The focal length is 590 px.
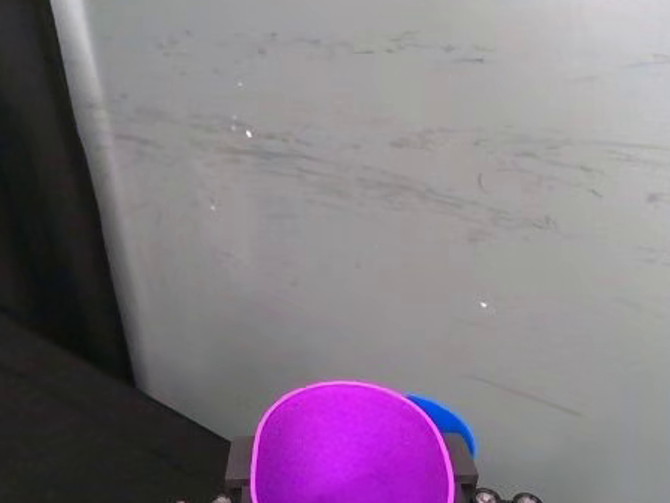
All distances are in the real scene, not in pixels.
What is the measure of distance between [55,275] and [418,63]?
0.636 meters

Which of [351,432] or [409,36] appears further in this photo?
[409,36]

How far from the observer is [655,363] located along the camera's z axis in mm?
515

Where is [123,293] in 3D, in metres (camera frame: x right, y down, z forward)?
(-0.382, 0.076, 1.039)

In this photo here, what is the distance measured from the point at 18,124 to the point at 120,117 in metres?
0.149

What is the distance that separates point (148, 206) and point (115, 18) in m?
0.278

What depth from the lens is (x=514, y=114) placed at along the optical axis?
0.519m

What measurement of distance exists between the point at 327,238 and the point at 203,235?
0.785ft

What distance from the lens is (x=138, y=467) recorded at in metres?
0.455

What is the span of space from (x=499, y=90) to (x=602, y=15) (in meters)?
0.096

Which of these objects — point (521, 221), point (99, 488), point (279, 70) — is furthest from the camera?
point (279, 70)

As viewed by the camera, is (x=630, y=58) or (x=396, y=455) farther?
(x=630, y=58)

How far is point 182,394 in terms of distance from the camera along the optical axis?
107.0 centimetres

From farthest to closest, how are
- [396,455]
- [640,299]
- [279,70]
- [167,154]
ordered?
[167,154]
[279,70]
[640,299]
[396,455]

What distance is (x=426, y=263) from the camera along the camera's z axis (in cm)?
63.0

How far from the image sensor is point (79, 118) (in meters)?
0.912

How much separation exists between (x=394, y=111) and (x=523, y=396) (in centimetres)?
31.9

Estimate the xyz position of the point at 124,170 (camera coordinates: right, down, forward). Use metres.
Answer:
(-0.338, -0.129, 0.930)

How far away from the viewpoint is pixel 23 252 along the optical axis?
2.723 ft

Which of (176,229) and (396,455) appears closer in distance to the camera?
(396,455)

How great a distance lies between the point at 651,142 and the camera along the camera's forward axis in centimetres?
46.2

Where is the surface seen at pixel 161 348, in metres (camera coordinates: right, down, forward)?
(-0.317, 0.178, 1.056)

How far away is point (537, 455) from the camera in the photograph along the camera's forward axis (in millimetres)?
625
